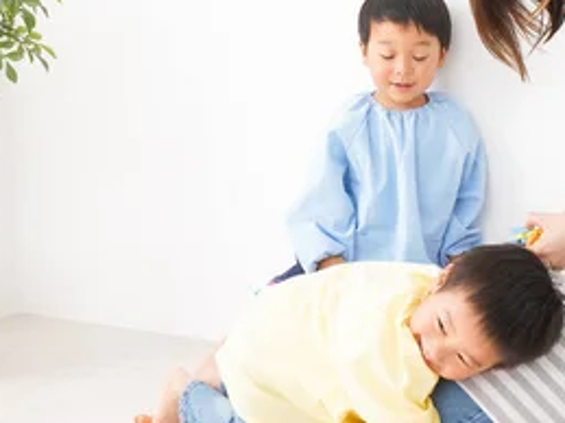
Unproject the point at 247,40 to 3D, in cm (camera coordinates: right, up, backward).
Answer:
(-7, 35, -249)

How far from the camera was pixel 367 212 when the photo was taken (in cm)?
224

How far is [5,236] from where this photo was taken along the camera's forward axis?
2.94 meters

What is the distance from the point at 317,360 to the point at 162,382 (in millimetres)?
639

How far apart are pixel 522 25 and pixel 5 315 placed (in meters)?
1.55

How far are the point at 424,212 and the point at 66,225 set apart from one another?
996 mm

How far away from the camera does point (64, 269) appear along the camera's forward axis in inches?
113

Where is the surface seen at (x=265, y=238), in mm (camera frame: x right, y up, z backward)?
(-37, -57, -2542)

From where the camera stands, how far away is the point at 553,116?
2145mm

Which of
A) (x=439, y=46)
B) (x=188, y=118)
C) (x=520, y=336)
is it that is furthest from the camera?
(x=188, y=118)

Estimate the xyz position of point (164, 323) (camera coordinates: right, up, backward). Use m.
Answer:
(-0.26, -0.25, -2.72)

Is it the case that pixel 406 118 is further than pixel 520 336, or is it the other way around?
pixel 406 118

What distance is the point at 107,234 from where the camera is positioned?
110 inches

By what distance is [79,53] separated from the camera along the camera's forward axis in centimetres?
276

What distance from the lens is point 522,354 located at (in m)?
1.66

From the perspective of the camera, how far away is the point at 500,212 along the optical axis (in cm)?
224

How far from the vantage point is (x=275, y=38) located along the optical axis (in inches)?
96.5

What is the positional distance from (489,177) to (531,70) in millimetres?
215

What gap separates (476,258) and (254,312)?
0.39 meters

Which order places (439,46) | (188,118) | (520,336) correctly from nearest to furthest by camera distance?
(520,336) → (439,46) → (188,118)

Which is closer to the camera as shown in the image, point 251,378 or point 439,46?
point 251,378

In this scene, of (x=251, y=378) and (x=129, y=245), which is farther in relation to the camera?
(x=129, y=245)

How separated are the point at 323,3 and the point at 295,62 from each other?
0.45ft
